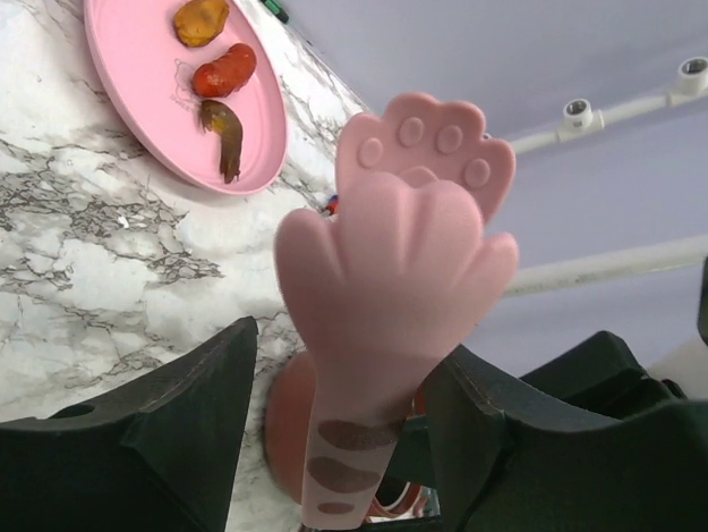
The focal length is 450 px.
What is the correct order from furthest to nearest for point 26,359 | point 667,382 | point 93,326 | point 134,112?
point 134,112 → point 93,326 → point 26,359 → point 667,382

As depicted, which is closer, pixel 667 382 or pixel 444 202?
pixel 444 202

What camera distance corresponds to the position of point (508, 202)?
0.836 metres

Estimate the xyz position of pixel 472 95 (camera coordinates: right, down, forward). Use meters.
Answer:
(0.195, -0.279, 0.729)

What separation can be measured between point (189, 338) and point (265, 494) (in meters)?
0.146

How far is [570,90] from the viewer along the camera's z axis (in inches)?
29.00

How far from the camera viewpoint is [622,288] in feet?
2.365

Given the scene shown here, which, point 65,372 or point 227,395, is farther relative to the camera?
point 65,372

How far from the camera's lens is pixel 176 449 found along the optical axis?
8.1 centimetres

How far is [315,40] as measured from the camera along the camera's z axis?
22.93 inches

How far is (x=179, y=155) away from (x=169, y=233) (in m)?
0.063

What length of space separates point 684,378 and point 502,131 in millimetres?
756

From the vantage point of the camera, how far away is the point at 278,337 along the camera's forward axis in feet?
1.353

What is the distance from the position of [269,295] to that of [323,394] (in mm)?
315

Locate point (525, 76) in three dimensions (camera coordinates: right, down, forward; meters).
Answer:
(0.268, -0.296, 0.693)

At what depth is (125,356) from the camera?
27.7 cm

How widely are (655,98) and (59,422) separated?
32.13 inches

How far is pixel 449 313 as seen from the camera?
88 millimetres

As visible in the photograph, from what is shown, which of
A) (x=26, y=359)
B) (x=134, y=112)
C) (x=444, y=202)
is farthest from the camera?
(x=134, y=112)

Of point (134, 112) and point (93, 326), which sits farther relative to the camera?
point (134, 112)

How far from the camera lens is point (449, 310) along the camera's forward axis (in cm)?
8.8

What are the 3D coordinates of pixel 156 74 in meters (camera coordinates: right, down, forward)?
(-0.150, -0.146, 0.338)

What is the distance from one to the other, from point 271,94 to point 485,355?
1.942 ft
